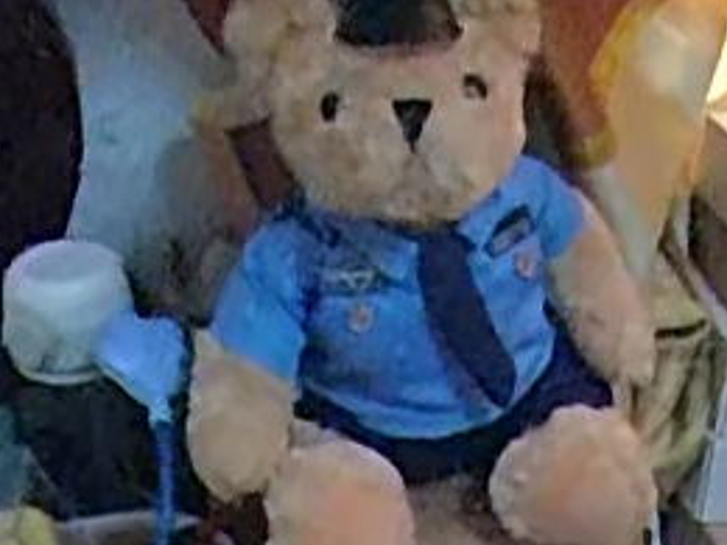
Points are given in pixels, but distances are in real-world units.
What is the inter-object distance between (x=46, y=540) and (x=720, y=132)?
38.8 cm

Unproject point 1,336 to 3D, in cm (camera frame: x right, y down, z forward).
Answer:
(-17.1, 3.1, 77.5)

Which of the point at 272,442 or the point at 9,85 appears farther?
the point at 9,85

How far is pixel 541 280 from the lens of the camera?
0.680m

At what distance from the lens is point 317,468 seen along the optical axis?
622 mm

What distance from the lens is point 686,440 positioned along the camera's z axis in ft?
2.672

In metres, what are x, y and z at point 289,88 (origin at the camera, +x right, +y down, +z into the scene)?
(-0.028, -0.071, 0.613)

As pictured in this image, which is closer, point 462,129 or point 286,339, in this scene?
point 462,129

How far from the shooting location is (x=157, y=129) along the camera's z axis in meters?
0.827

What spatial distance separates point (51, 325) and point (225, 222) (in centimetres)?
13.6

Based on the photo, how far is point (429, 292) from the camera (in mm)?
640

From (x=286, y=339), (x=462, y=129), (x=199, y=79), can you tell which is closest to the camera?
(x=462, y=129)

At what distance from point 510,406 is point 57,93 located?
0.996 ft

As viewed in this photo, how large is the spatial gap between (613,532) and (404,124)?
0.664 ft

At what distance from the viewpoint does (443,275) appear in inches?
25.18

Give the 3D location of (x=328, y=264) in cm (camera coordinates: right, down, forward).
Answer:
(-1.4, -0.3, 64.6)

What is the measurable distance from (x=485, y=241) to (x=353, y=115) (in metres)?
0.088

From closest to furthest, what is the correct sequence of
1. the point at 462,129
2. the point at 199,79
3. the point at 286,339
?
the point at 462,129 → the point at 286,339 → the point at 199,79

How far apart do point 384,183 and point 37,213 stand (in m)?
0.313

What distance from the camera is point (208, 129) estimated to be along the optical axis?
0.819 m

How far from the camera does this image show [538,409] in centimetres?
66.7

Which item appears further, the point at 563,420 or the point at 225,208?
the point at 225,208

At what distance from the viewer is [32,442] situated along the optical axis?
0.784m
